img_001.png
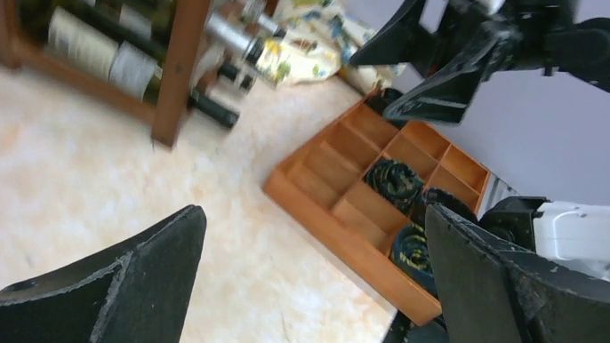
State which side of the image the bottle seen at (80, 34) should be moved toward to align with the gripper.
right
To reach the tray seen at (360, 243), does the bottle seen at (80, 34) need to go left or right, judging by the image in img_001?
right
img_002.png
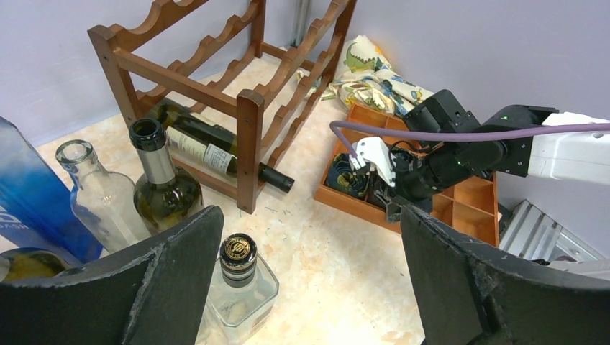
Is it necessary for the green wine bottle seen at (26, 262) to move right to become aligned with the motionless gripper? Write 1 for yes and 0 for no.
1
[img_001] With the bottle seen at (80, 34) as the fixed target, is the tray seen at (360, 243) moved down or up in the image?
up
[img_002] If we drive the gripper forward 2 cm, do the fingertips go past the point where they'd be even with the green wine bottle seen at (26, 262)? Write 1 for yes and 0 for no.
0
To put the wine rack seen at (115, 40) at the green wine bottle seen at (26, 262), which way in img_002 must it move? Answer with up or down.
down
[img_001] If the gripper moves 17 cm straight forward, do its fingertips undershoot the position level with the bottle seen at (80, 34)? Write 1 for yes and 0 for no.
1
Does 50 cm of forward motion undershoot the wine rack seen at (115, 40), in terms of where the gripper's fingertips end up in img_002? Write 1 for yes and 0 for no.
0
